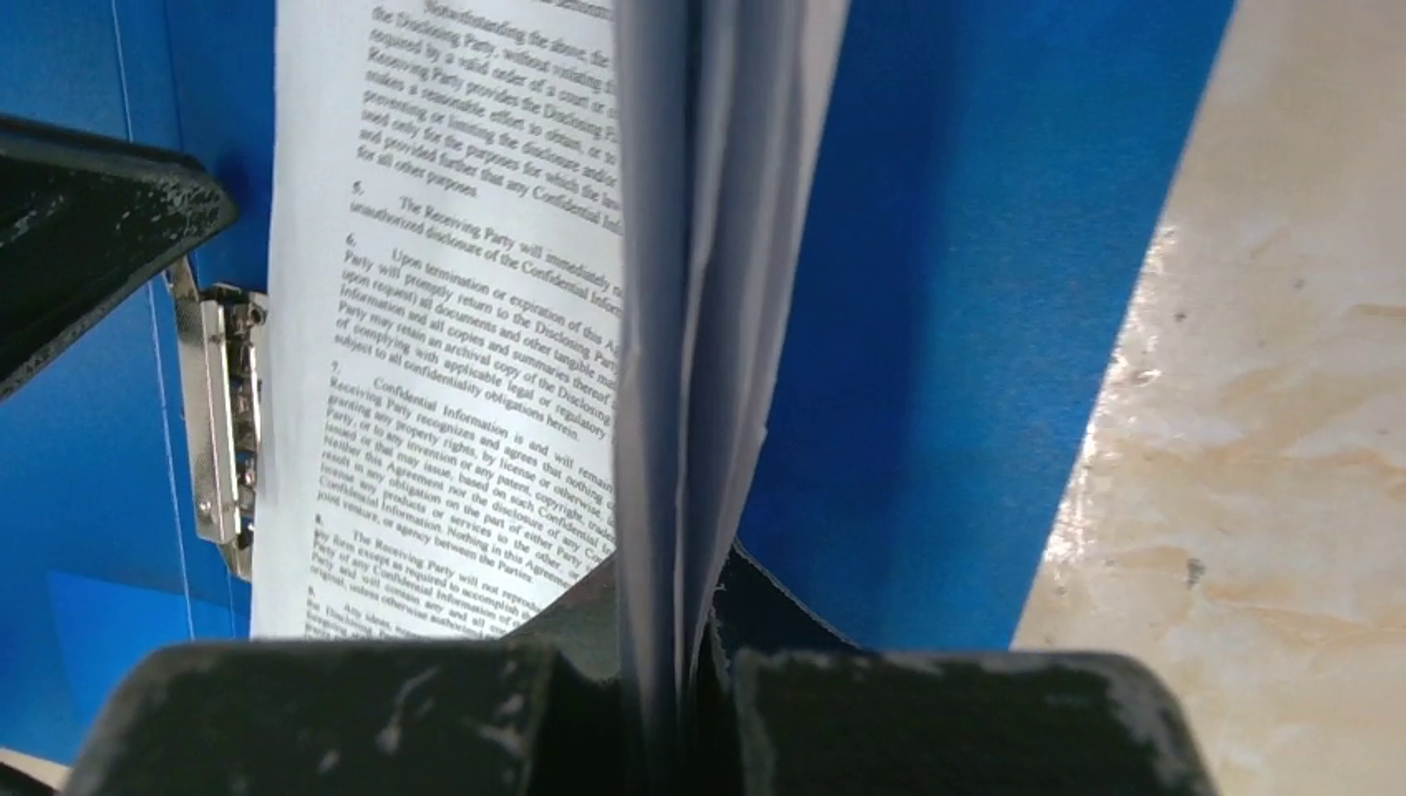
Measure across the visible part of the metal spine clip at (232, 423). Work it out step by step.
Physical size ≈ 8.3 cm
Edges: (216, 285), (250, 575)
Size in the image = sqrt((250 - 216)^2 + (575 - 285)^2) = 292 px
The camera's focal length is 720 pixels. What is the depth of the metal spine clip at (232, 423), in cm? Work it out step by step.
Distance from the camera = focal length * physical size / size in the image = 720 * 8.3 / 292 = 20.5 cm
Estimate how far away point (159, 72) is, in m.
0.189
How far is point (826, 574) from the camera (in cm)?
17.2
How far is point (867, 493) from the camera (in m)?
0.163
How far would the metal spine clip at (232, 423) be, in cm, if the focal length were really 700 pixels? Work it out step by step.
Distance from the camera = focal length * physical size / size in the image = 700 * 8.3 / 292 = 19.9 cm
